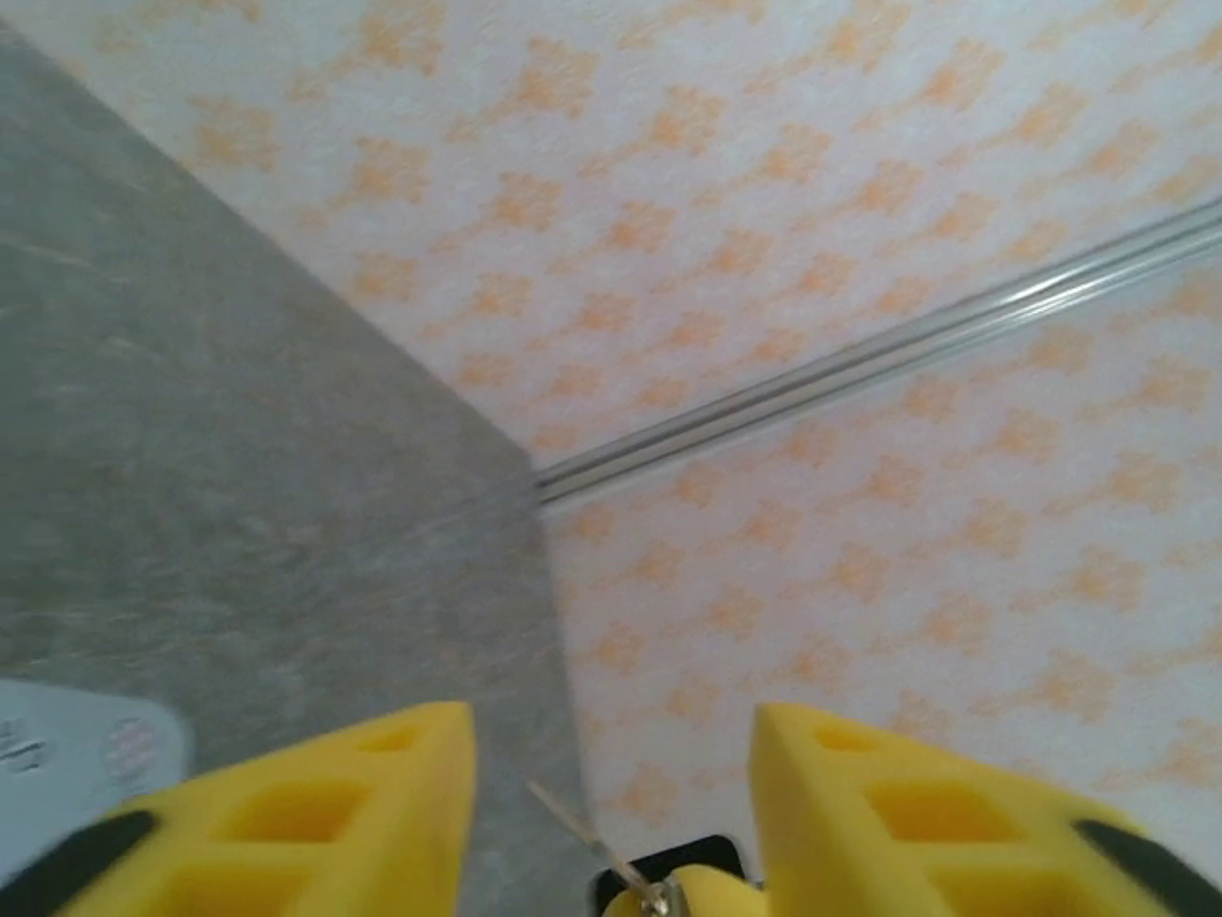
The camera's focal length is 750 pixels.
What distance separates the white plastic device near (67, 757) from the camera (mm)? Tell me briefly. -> Roughly 203mm from the viewpoint.
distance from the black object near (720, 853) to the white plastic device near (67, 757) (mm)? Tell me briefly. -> It comes to 177mm.
